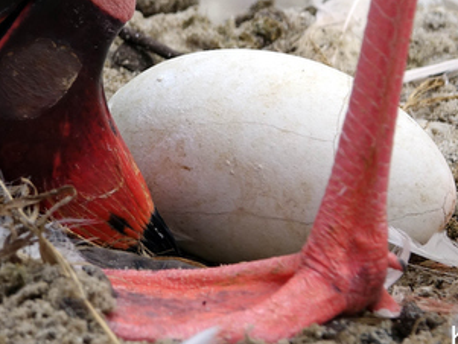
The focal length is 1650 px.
- the white egg longest dimension: 3 inches
- the white egg grip opening: 2 inches
